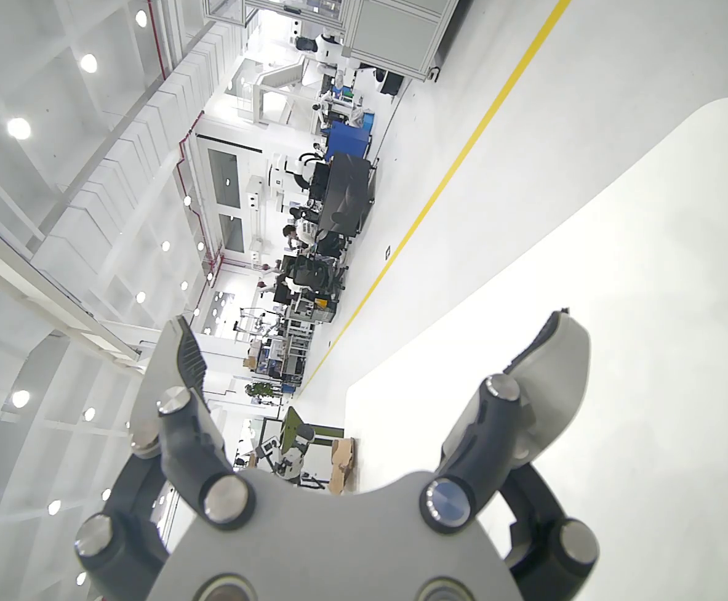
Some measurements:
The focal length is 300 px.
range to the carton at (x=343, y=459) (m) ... 0.7
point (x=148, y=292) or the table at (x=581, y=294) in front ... table at (x=581, y=294)
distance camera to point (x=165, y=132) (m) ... 4.5
